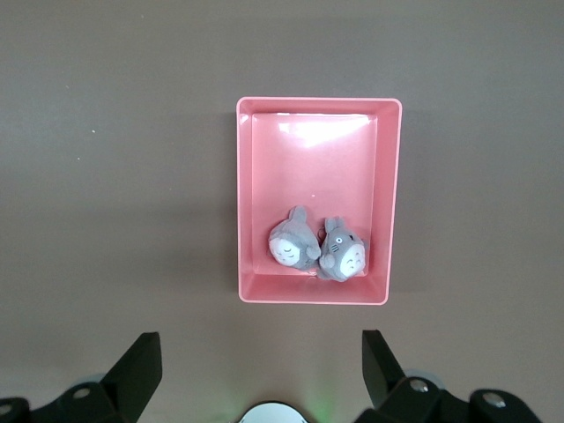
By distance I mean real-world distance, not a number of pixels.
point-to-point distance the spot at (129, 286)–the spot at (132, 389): 24 inches
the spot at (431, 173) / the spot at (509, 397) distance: 22 inches
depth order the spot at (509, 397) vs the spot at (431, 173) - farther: The spot at (431, 173)
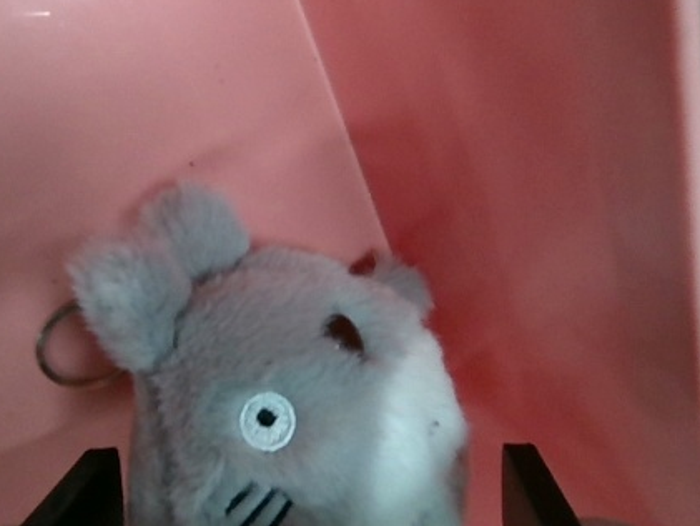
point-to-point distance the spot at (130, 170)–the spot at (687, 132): 5 inches
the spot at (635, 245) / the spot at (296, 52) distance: 4 inches
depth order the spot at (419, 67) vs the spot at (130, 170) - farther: The spot at (130, 170)
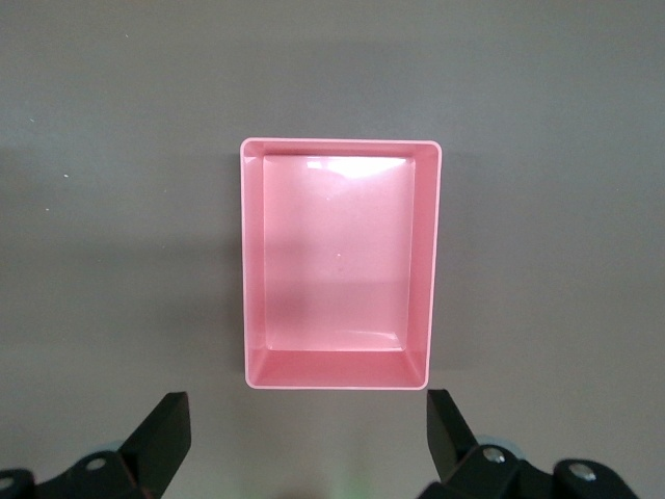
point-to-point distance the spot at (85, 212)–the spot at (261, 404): 16 inches
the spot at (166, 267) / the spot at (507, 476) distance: 23 inches
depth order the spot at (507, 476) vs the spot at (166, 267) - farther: The spot at (166, 267)
